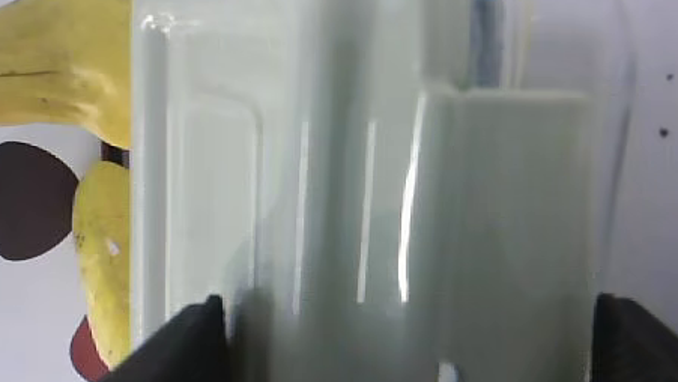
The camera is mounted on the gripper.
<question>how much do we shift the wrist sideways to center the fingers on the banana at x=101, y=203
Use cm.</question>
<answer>left: 12.1</answer>
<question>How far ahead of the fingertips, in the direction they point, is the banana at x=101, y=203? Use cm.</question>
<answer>17.6</answer>
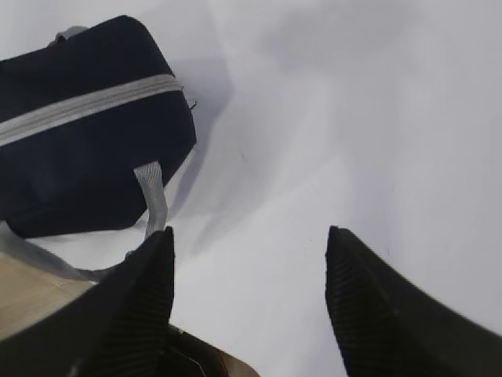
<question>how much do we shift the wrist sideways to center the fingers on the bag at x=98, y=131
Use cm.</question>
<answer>left: 10.6</answer>
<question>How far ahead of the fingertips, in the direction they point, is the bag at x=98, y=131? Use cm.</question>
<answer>17.2</answer>
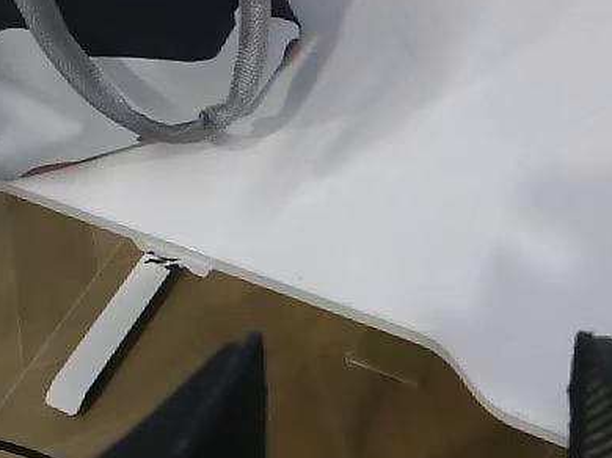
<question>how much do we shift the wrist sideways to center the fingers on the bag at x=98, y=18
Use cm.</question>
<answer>left: 15.5</answer>
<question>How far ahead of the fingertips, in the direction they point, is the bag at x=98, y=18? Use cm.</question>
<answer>31.0</answer>
